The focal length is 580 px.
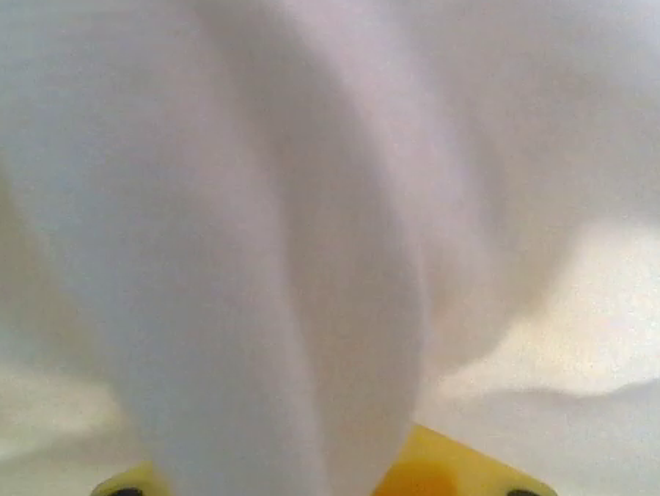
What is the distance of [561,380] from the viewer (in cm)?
15.7

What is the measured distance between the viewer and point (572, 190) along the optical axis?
159 millimetres

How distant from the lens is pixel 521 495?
0.065 metres

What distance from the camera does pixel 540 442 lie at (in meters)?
0.156

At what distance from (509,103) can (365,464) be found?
0.122 metres

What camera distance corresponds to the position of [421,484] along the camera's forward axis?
2.94 inches

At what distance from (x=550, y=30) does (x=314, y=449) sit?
0.463 ft

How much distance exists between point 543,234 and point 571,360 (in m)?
0.035

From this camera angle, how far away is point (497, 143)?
15.9 centimetres

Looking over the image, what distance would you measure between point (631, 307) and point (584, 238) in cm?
2.2

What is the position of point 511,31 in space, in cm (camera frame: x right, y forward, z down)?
(5.3, 16.4, -6.4)

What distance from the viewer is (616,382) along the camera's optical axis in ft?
0.510

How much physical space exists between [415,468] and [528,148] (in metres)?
0.112

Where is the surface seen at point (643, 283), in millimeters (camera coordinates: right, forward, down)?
(85, 158, 10)

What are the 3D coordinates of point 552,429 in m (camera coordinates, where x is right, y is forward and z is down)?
(0.059, 0.156, 0.048)

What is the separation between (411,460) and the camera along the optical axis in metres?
0.073

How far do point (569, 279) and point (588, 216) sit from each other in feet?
0.061

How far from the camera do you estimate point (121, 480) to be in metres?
0.068
